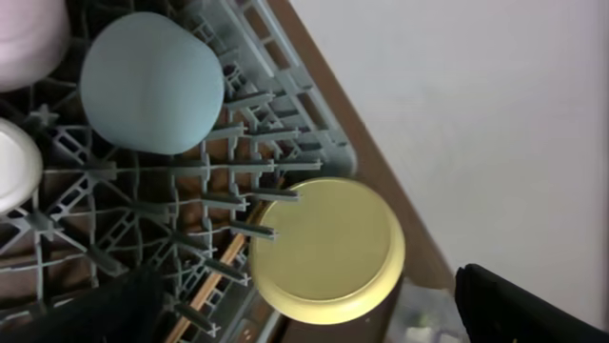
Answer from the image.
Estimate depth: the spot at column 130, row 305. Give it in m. Around 0.083 m.
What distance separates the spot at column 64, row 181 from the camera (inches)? Around 10.5 in.
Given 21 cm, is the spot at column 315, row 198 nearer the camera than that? Nope.
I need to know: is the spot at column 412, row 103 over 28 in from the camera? Nope.
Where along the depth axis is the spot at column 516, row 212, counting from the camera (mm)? Around 647 mm.
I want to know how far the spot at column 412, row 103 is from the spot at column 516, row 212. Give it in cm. Around 34.8 cm.
